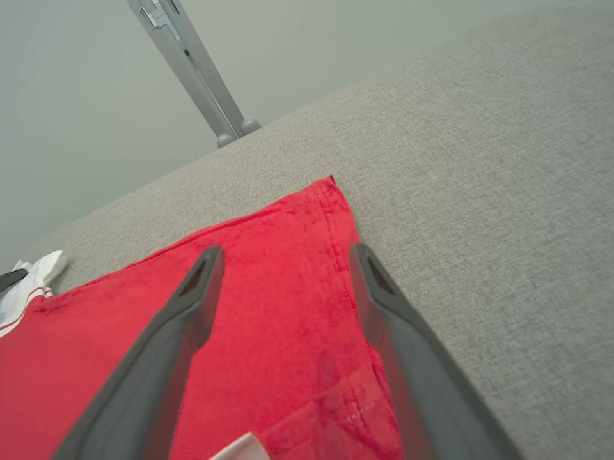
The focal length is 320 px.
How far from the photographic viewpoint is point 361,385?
0.140m

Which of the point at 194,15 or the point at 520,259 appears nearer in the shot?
the point at 520,259

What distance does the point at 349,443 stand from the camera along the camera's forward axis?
12.8 cm

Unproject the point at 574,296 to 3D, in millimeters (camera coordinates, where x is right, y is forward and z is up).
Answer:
(118, 147, -29)

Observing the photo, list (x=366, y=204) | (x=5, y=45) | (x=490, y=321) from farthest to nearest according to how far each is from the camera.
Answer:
(x=5, y=45) > (x=366, y=204) > (x=490, y=321)

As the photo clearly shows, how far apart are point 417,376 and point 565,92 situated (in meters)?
0.259

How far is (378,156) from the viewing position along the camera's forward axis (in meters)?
0.245

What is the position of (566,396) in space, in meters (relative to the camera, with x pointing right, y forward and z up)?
(0.100, 0.127, -0.064)

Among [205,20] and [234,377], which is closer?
[234,377]

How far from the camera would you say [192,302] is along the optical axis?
0.082 meters

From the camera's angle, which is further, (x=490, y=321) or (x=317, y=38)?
(x=317, y=38)

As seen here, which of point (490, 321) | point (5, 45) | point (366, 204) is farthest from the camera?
point (5, 45)

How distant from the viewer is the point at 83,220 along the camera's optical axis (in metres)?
0.362

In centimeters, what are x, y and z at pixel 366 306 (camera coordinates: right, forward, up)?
(1.6, 8.9, -2.1)

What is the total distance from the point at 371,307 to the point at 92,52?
0.603 m

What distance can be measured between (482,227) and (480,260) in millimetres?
22

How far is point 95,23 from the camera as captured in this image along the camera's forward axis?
43.4 cm

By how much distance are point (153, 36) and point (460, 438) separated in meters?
0.624

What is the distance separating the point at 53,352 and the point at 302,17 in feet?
1.780

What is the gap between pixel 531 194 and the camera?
7.28 inches

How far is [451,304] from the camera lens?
16.0cm

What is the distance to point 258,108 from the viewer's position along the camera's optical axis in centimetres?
61.8

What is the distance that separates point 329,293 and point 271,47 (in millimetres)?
498
